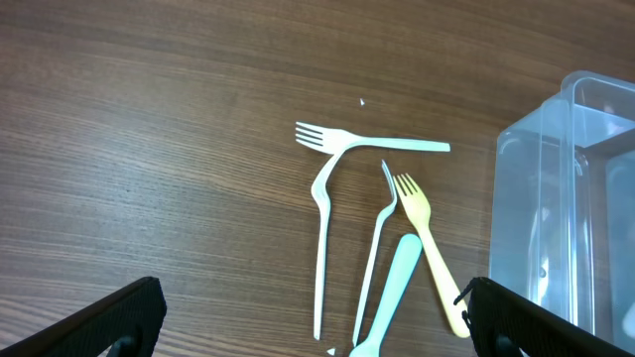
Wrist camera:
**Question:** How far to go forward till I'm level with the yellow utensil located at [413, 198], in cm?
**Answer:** That'd be 20.6 centimeters.

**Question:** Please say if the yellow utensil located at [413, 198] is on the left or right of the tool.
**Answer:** The answer is right.

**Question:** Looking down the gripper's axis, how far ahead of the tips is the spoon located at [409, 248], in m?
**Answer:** About 0.175 meters, forward only.

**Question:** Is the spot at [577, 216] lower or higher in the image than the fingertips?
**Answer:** In the image, the spot at [577, 216] appears higher than the fingertips.

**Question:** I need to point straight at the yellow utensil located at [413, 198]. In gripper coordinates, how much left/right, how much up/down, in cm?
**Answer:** Go 9.3 centimeters to the right and 8.5 centimeters down.

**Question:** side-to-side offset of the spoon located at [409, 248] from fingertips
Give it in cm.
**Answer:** 8.6 centimeters to the right, approximately.

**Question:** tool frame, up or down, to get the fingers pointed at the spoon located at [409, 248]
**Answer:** In gripper coordinates, the vertical direction toward the spoon located at [409, 248] is down.

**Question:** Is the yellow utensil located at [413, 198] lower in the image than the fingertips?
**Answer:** No.

